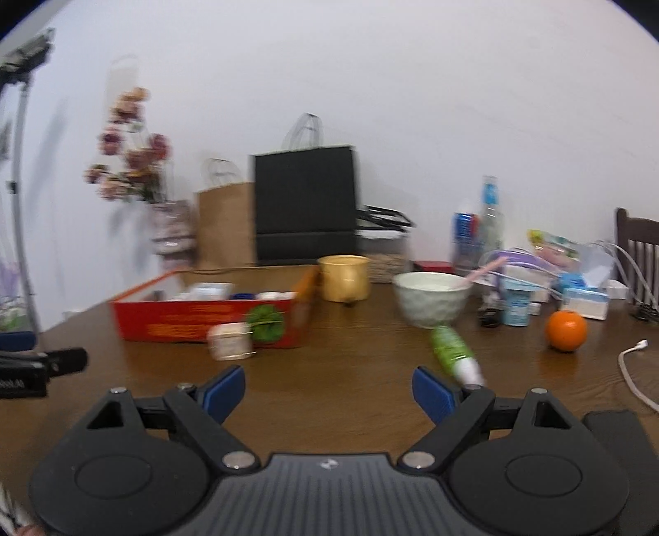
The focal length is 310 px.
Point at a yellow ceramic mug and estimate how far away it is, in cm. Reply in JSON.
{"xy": [346, 283], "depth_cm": 54.6}
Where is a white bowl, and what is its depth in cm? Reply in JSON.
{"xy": [431, 298], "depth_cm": 42.4}
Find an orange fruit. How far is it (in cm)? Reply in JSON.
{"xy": [566, 330], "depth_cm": 32.6}
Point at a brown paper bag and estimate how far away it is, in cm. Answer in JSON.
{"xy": [225, 233], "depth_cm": 77.9}
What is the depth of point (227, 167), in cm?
79.1
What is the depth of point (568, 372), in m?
0.29
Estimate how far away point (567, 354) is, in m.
0.33
